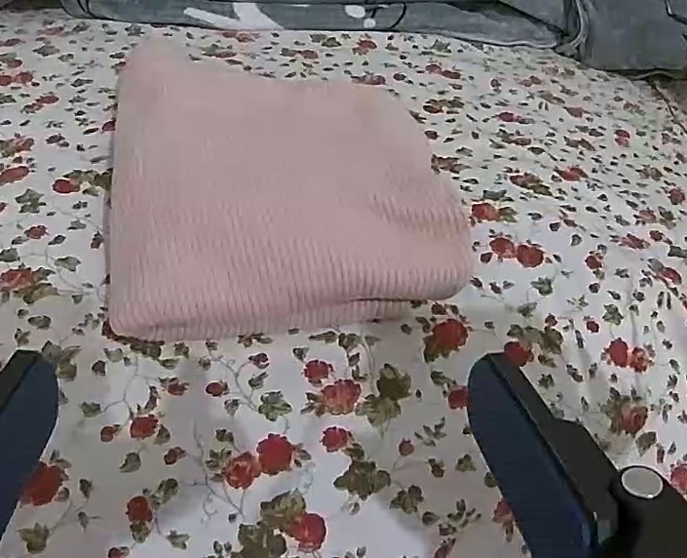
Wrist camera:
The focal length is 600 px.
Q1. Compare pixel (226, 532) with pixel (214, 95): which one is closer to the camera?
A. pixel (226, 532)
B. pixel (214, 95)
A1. A

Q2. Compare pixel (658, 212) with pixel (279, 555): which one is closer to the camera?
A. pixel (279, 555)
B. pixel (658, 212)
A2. A

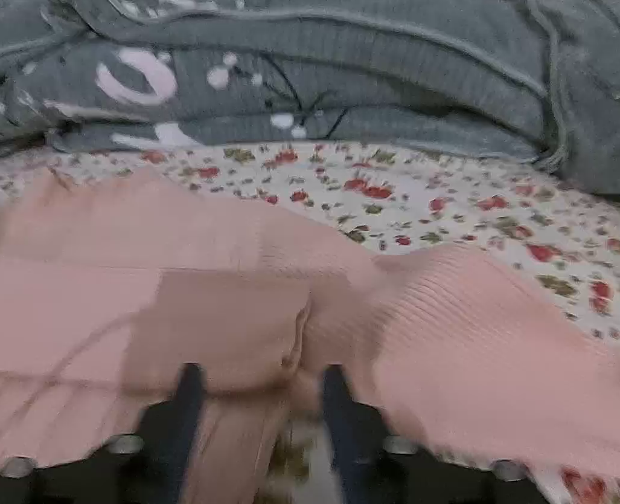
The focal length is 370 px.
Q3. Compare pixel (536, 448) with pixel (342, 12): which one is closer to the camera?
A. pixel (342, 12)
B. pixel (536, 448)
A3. B

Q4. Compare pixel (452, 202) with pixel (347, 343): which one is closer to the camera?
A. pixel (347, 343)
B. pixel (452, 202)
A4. A

